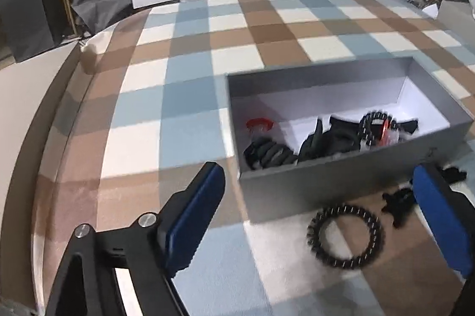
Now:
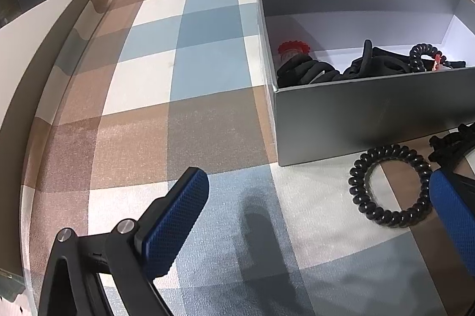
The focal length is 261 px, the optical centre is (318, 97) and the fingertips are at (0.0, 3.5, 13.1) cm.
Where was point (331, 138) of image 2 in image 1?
[290, 202]
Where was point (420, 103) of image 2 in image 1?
[369, 169]
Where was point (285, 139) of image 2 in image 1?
[252, 206]
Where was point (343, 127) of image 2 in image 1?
[299, 195]
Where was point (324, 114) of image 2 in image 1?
[282, 189]
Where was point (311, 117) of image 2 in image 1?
[271, 192]
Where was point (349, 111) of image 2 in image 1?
[303, 185]
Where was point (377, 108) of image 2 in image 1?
[328, 179]
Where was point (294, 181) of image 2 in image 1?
[262, 236]
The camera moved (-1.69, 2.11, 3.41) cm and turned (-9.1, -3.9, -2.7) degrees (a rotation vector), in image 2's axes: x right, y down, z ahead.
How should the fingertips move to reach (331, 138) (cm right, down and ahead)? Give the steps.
Match in image 1: (290, 202)
Lens distortion: too large to triangulate
Estimated depth ≈ 13.5 cm
Right of the camera = (x − centre x) × depth / focal length = (331 − 318) × 13.5 / 261 = 0.7 cm
Down from the camera = (y − centre y) × depth / focal length = (138 − 97) × 13.5 / 261 = 2.1 cm
From the fingertips = (right, down, depth) − fingertips = (0.7, 2.1, 13.5) − (0.0, 3.5, 13.1) = (0.7, -1.4, 0.4) cm
Between the fingers? maybe
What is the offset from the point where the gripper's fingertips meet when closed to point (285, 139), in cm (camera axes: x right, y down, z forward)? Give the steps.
Match in image 1: (252, 206)
Lens distortion: too large to triangulate
Estimated depth ≈ 12.5 cm
Right of the camera = (x − centre x) × depth / focal length = (285 − 318) × 12.5 / 261 = -1.6 cm
Down from the camera = (y − centre y) × depth / focal length = (139 − 97) × 12.5 / 261 = 2.0 cm
From the fingertips = (right, down, depth) − fingertips = (-1.6, 2.0, 12.5) − (0.0, 3.5, 13.1) = (-1.6, -1.5, -0.6) cm
Between the fingers? maybe
